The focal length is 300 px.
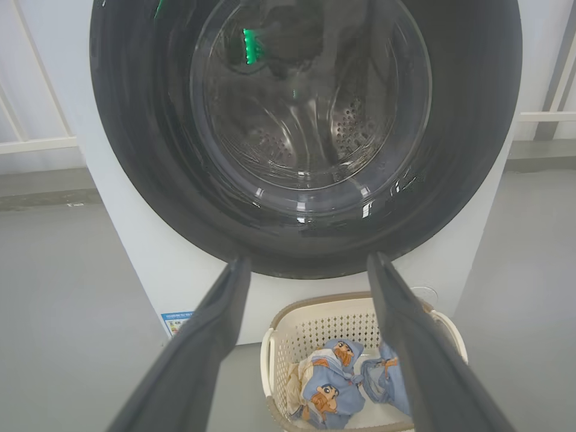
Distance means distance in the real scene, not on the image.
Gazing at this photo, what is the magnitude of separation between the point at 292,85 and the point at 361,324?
43.5cm

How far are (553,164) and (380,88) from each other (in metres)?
1.406

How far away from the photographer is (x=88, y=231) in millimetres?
1110

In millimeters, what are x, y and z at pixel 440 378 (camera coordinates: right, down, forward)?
(32, 35, 57)

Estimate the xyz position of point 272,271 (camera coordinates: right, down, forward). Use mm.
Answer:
(-24, 86, 454)

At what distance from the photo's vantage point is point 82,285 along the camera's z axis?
33.46 inches

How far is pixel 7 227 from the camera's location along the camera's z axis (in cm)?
118.5

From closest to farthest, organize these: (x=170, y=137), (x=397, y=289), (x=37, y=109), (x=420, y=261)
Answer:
(x=397, y=289) → (x=170, y=137) → (x=420, y=261) → (x=37, y=109)

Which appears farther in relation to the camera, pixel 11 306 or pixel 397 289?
pixel 11 306

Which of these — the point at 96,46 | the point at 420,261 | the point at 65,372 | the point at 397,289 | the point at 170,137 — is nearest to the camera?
the point at 397,289

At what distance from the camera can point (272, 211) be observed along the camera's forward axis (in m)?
0.450

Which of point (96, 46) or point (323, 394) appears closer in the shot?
point (96, 46)

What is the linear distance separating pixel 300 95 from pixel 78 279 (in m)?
0.837

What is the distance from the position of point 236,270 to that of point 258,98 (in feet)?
1.188

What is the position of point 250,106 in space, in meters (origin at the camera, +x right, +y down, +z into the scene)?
(-0.050, -0.149, 0.416)

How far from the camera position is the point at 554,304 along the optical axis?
0.621 metres

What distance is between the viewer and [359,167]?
45.5cm

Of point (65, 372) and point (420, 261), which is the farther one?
point (65, 372)

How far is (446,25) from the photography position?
311 millimetres

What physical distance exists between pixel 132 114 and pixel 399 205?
0.353 m

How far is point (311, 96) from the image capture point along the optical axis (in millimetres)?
413

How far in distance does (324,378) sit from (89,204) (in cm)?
127.5

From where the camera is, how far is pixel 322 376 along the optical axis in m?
0.441
